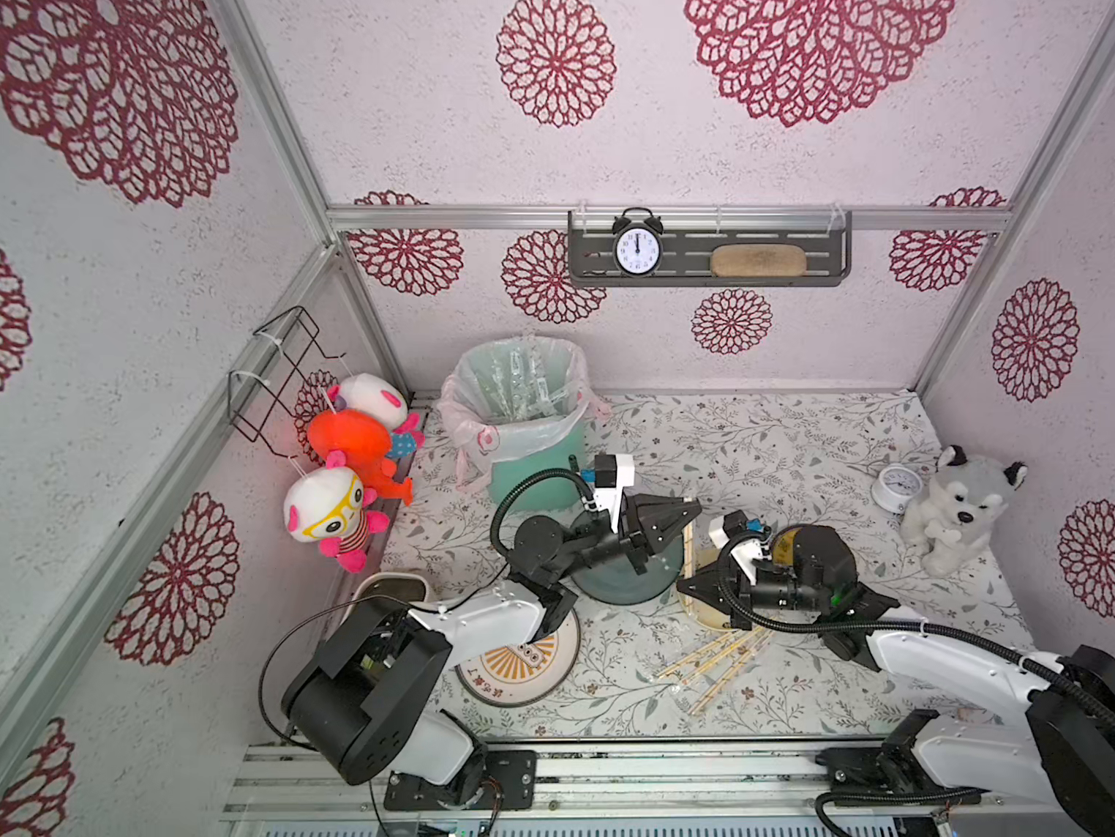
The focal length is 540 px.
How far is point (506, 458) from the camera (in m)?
0.842
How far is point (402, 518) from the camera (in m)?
1.037
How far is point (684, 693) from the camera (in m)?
0.834
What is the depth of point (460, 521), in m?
1.030
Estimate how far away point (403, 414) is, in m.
0.988
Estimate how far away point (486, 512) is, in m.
1.042
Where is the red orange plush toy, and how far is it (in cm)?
(377, 469), 98.2 cm
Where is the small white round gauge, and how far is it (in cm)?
(895, 485), 103.1 cm
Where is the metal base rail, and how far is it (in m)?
(889, 777), 0.680 m
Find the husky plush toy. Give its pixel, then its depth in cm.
(953, 519), 85.6 cm
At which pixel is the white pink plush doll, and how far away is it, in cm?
(406, 430), 104.4 cm
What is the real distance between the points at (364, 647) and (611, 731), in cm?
43.6
